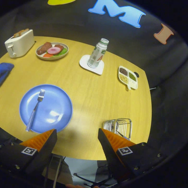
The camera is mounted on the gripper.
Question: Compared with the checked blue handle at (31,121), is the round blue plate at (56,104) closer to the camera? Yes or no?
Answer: No.

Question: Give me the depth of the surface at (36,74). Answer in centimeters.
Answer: 31.1

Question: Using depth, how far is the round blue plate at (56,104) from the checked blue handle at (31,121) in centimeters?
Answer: 12.0

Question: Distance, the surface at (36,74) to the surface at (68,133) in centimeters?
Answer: 32.7

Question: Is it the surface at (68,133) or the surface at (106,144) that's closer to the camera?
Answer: surface at (106,144)

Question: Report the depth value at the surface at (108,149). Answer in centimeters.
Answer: 8.9

